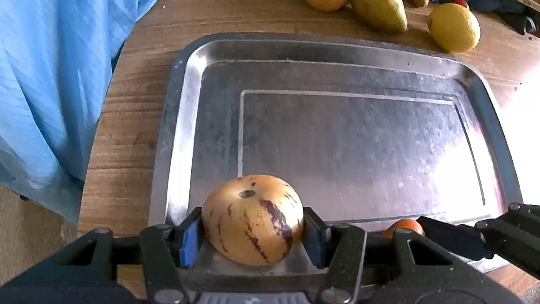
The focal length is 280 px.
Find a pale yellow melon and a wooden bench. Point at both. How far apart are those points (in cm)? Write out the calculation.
Pale yellow melon: pixel (252, 218), depth ≈ 11.7 cm
Wooden bench: pixel (142, 93), depth ≈ 22.2 cm
Gap across the image ≈ 11.8 cm
Depth gap = 22.2 − 11.7 = 10.5 cm
Total distance = √(gap across the image² + depth gap²) = √(11.8² + 10.5²) = 15.8 cm
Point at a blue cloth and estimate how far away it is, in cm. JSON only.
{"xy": [38, 12], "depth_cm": 14.9}
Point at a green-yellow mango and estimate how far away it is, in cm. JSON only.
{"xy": [378, 3], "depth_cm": 22.6}
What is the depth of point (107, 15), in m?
0.196
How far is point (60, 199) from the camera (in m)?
0.238
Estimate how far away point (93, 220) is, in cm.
17.2
